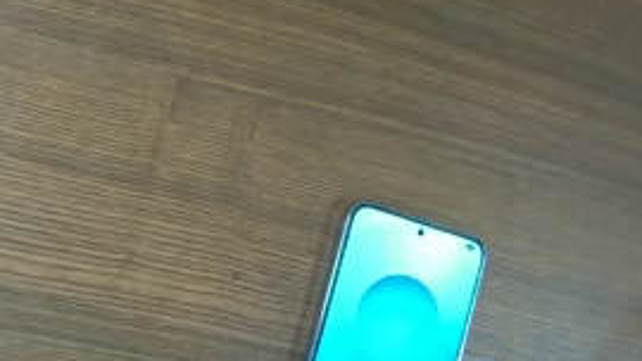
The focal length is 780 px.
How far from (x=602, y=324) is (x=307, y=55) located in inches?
7.87

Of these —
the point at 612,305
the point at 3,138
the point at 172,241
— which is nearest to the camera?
the point at 3,138

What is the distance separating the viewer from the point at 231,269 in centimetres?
33.1

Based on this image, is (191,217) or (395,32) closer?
(191,217)

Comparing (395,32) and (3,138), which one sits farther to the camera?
(395,32)

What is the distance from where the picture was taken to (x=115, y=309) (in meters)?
0.309

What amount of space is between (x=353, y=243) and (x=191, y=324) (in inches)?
3.14

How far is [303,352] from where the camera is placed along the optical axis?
34.1 centimetres

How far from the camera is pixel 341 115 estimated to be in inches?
14.05

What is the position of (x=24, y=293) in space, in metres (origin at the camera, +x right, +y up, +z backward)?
(-0.119, -0.045, -0.295)

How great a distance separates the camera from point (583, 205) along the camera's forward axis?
0.406m

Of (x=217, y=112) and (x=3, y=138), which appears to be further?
(x=217, y=112)

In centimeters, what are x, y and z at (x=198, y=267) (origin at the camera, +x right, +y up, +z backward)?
(-5.3, -3.7, -32.5)

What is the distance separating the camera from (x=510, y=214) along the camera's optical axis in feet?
1.273

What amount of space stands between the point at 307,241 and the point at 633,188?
0.585 feet

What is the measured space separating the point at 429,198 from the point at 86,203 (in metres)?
0.158

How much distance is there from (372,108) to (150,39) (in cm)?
10.6

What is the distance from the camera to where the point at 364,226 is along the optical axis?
34.9cm

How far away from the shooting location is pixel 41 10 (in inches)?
12.07

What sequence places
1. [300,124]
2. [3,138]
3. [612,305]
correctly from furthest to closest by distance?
[612,305] > [300,124] > [3,138]

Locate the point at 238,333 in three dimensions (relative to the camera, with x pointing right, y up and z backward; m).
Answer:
(-0.036, -0.066, -0.330)

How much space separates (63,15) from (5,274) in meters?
0.109

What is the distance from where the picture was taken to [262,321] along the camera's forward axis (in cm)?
33.4
